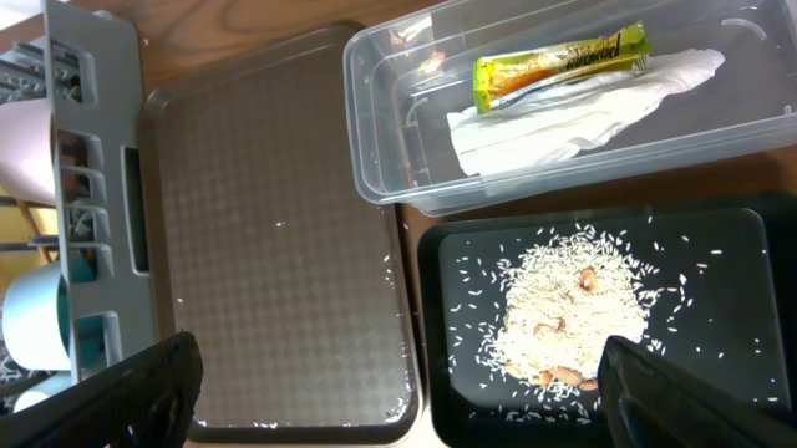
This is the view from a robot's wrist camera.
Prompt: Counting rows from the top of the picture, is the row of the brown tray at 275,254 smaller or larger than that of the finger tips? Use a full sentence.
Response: The row number is smaller for the brown tray at 275,254.

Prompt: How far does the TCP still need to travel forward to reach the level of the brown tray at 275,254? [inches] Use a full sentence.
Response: In the gripper's forward direction, the gap from the tips to the brown tray at 275,254 measures 11.7 in.

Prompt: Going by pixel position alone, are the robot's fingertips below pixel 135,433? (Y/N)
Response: N.

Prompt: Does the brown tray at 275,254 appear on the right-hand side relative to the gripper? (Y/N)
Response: N

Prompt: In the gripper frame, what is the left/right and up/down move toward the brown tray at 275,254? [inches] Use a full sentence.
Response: In the end effector's frame, pointing the fingers straight at the brown tray at 275,254 calls for a shift of 5.0 in to the left and 5.3 in down.

